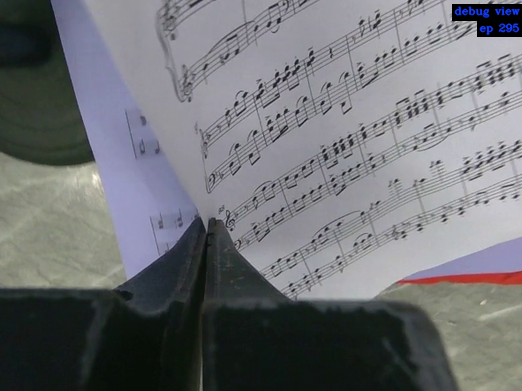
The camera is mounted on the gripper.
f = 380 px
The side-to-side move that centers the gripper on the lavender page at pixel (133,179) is 38 mm to the left.
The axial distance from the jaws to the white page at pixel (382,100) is 54 mm.
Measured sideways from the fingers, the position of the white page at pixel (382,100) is 75 mm to the right.
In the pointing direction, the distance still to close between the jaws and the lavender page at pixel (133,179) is 36 mm.
